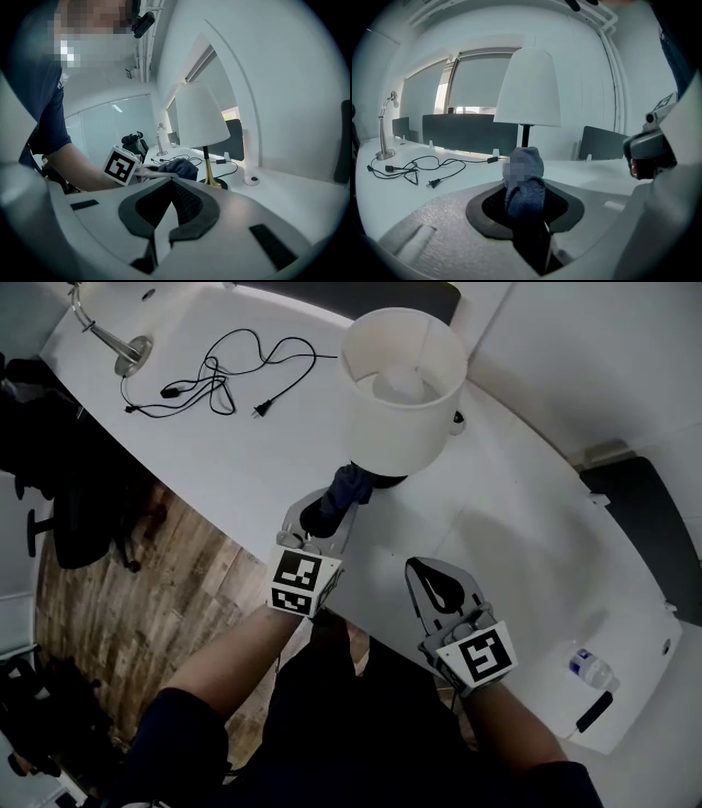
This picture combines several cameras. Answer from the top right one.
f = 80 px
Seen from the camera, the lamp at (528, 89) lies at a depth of 12.8 cm.
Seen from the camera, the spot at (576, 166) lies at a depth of 46.4 cm.
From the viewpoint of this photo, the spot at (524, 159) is 10.0 cm away.
